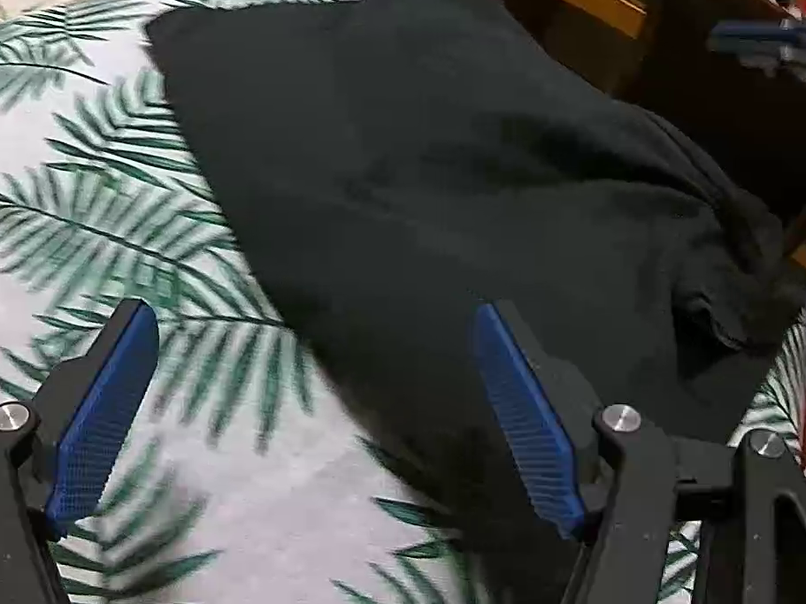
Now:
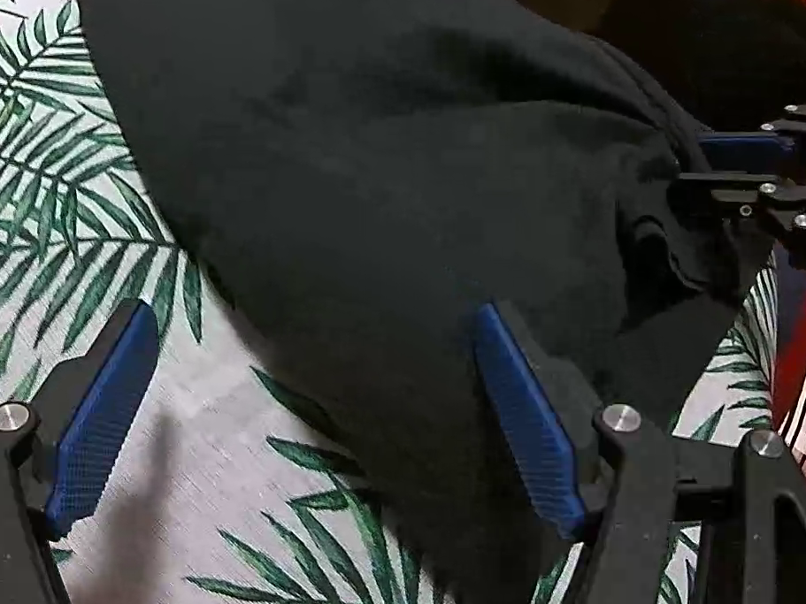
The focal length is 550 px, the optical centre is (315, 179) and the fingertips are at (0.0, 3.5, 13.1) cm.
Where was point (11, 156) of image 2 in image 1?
[110, 231]
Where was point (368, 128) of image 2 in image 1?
[459, 213]
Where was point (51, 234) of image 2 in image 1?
[160, 312]
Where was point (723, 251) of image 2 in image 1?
[763, 314]
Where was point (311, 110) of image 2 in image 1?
[399, 190]
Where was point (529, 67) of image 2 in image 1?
[603, 151]
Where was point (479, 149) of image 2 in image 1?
[549, 225]
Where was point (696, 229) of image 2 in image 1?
[736, 290]
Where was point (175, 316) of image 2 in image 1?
[284, 390]
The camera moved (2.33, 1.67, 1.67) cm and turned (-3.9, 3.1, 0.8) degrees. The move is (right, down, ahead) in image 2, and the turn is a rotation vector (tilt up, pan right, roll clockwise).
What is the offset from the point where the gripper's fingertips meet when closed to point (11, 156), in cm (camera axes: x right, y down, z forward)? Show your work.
Same point in image 1: (110, 231)
Lens distortion: too large to triangulate
Depth by eye ≈ 18.6 cm
Right of the camera ≈ -11.5 cm
Down from the camera ≈ -0.9 cm
Offset = (right, down, depth) - fingertips = (-11.5, -0.9, 18.6) - (0.0, 3.5, 13.1) = (-11.5, -4.4, 5.5) cm
Between the fingers? no
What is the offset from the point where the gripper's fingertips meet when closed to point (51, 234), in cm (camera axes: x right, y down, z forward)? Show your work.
Same point in image 1: (160, 312)
Lens distortion: too large to triangulate
Depth by eye ≈ 16.7 cm
Right of the camera ≈ -8.8 cm
Down from the camera ≈ 1.8 cm
Offset = (right, down, depth) - fingertips = (-8.8, 1.8, 16.7) - (0.0, 3.5, 13.1) = (-8.8, -1.7, 3.6) cm
Between the fingers? no
